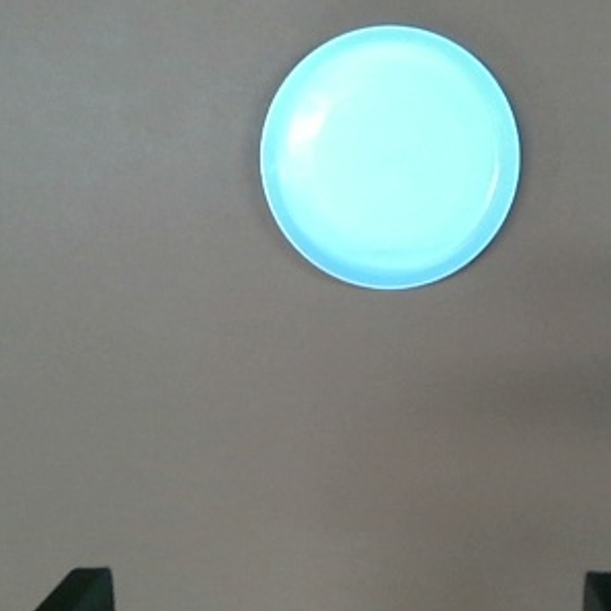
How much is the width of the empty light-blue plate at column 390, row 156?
about 18.8 cm
